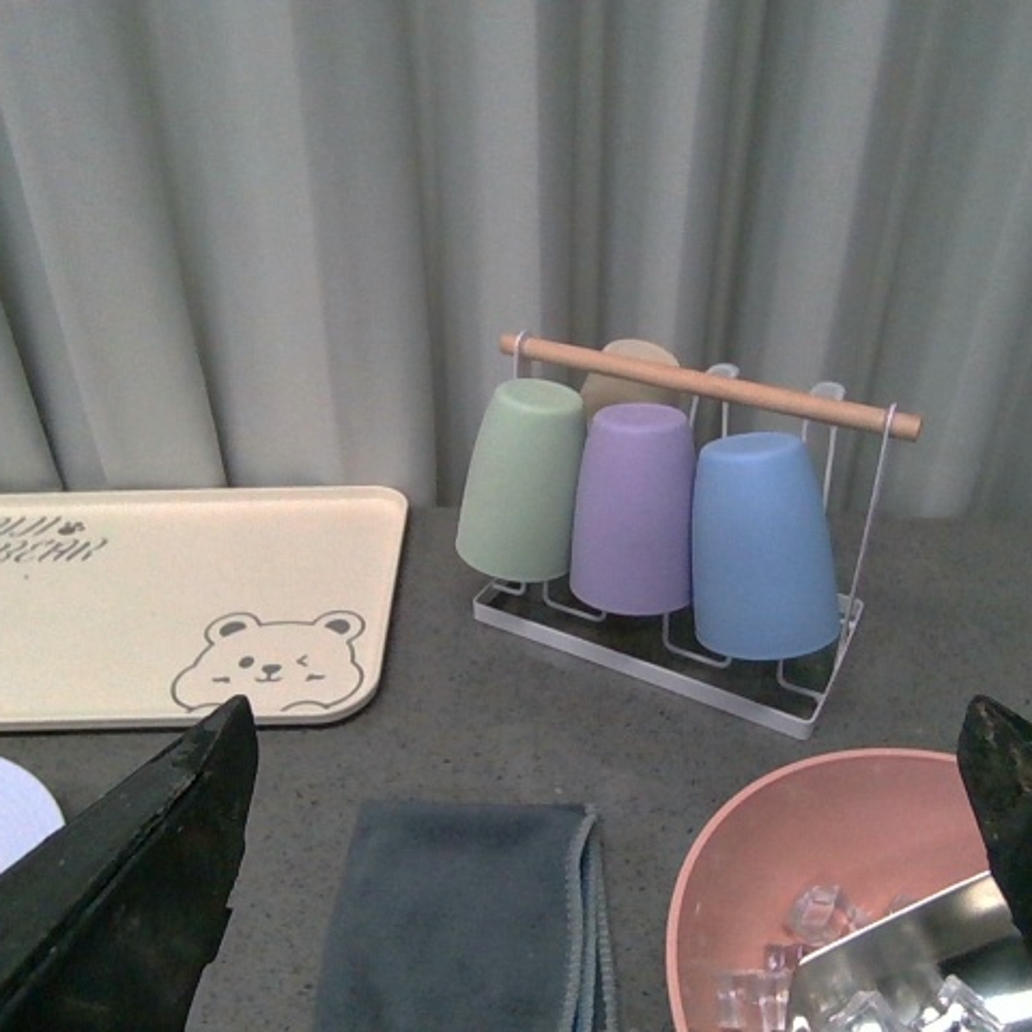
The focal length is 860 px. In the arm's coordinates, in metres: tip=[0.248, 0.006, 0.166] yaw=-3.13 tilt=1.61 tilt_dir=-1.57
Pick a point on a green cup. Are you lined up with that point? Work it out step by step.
Green cup: pixel (527, 450)
Where the gripper would land, going straight down: below the picture
Gap right in the picture ≈ -0.008 m
Gap up in the picture ≈ 0.371 m
Picture right, in the arm's axes = (cos(yaw), sin(yaw)) = (cos(-3.13), sin(-3.13)) = (-1.000, -0.012)
Picture up, in the arm's axes = (-sin(yaw), cos(yaw)) = (0.012, -1.000)
Move = gap right * picture right + gap up * picture up = -0.008 * (-1.000, -0.012) + 0.371 * (0.012, -1.000) = (0.012, -0.371) m
New position = tip + move = (0.248, 0.006) + (0.012, -0.371) = (0.260, -0.365) m
Length of the move = sqrt(0.012^2 + (-0.371)^2) = 0.371 m
Lined up (within 0.02 m)? 0.371 >= 0.02, so no
